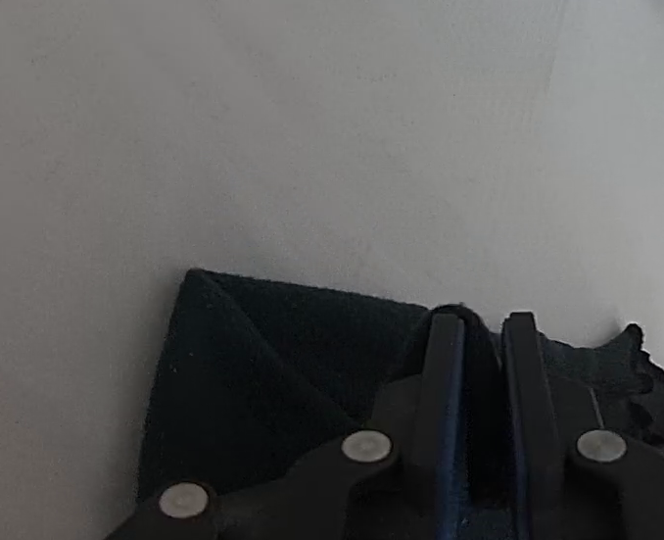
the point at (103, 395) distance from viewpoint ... 14.2 centimeters
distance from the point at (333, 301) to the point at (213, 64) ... 7.9 centimeters
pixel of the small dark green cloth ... (247, 377)
